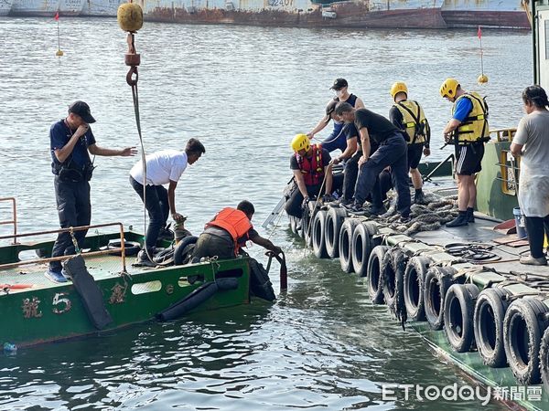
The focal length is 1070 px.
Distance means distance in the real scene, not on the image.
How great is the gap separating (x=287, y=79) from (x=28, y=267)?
3156 cm

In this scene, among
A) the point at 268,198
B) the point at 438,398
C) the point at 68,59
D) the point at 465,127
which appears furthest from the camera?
the point at 68,59

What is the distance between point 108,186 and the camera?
24.3 m

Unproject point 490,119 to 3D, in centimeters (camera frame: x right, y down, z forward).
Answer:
(691, -276, 3419)

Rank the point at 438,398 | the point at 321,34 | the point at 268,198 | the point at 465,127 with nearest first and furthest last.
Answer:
the point at 438,398
the point at 465,127
the point at 268,198
the point at 321,34

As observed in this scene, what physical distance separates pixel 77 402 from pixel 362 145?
5.44 meters

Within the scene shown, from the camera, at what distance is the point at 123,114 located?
117 ft

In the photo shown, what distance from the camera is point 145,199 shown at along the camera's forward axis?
13.3m

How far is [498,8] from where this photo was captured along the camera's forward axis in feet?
209

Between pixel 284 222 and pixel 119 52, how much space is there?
121ft

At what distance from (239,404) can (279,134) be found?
21.4 meters

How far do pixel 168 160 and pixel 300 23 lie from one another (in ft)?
185

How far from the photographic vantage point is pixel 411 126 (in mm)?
14820

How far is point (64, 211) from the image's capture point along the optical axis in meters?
12.5

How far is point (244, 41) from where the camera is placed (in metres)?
60.3

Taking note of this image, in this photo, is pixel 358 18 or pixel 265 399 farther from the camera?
pixel 358 18

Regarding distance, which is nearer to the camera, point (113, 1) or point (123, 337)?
point (123, 337)

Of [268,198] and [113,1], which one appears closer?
[268,198]

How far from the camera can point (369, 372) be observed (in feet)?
37.4

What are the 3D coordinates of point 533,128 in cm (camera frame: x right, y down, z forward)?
(256, -76, 1055)

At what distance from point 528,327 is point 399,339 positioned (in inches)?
119

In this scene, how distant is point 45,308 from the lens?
11.8 metres

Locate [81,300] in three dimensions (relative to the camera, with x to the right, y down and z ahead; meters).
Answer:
(-2.16, 1.07, 12.02)
